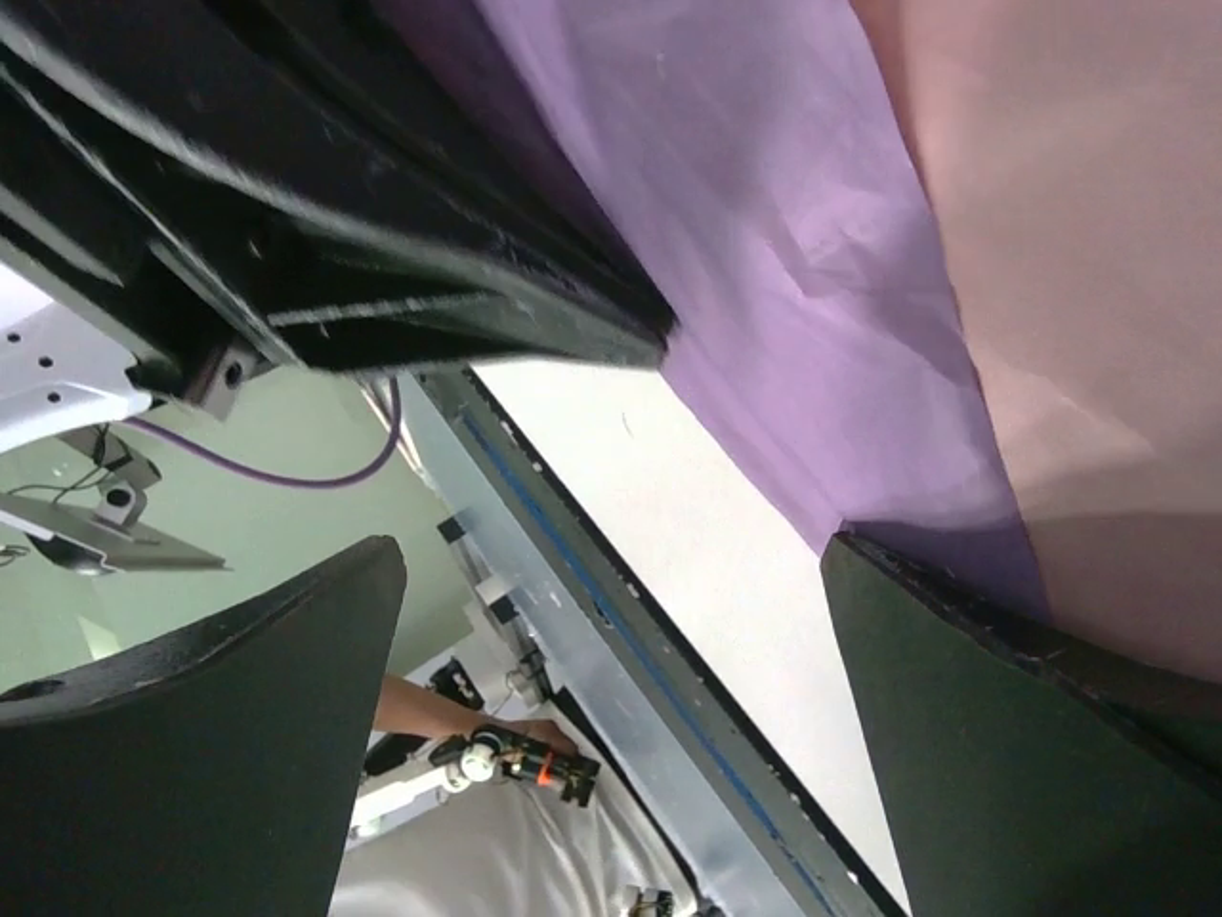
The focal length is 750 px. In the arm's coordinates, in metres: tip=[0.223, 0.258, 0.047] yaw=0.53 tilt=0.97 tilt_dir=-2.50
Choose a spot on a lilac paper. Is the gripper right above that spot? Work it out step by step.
Lilac paper: at (728, 128)
Going straight down, the gripper lands at: (749, 443)
Error right in the picture: about -0.017 m
Error up in the picture: about 0.067 m
Picture right, in the arm's axes = (cos(yaw), sin(yaw)) = (cos(0.53), sin(0.53)) = (0.863, 0.506)
Picture up, in the arm's axes = (-sin(yaw), cos(yaw)) = (-0.506, 0.863)
Move = error right * picture right + error up * picture up = -0.017 * (0.863, 0.506) + 0.067 * (-0.506, 0.863) = (-0.049, 0.049) m
Goal = tip + move = (0.223, 0.258) + (-0.049, 0.049) = (0.174, 0.307) m
Distance to move = sqrt((-0.049)^2 + 0.049^2) = 0.069 m
Lined up (within 0.02 m)? 0.069 >= 0.02, so no
